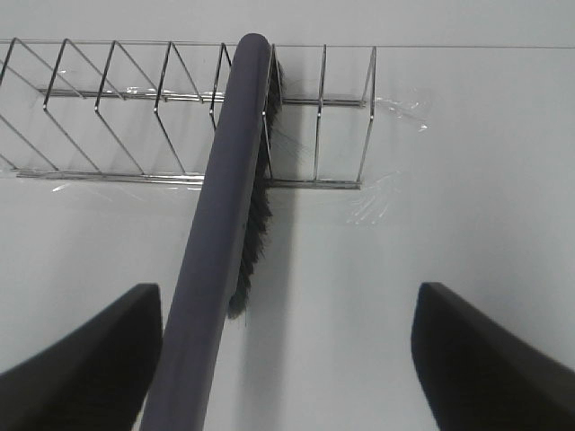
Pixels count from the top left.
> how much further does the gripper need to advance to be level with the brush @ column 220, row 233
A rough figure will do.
about 13 centimeters
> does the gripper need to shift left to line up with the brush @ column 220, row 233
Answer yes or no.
yes
